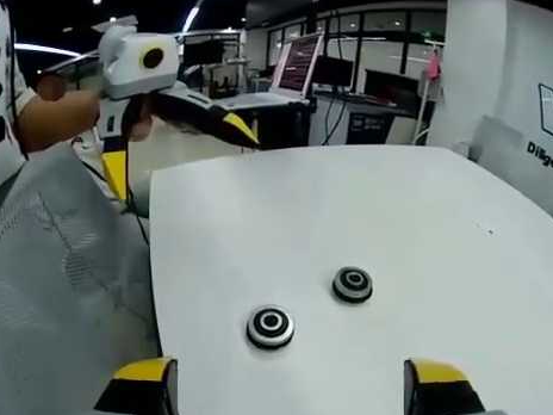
Q1. How far from the camera would you say pixel (242, 222) is? Measure in inches. No need to be exact.
A1. 14 inches

Q2. Now find how far pixel (275, 50) is from pixel (165, 240). Measure in inches. No need to be exact.
A2. 222 inches

Q3. nearer the camera? pixel (412, 125) or pixel (275, 50)
A3. pixel (412, 125)

